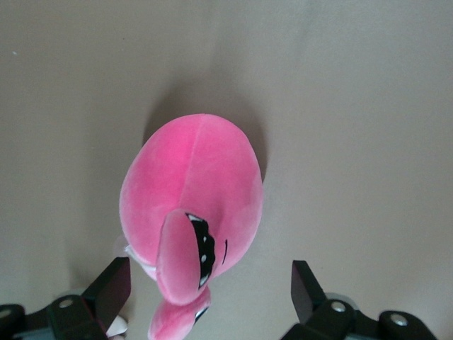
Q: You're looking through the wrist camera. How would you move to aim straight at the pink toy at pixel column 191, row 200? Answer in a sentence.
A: Move 1.9 centimeters left and 3.6 centimeters up to align with the pink toy.
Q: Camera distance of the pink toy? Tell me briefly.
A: About 21.5 centimeters.
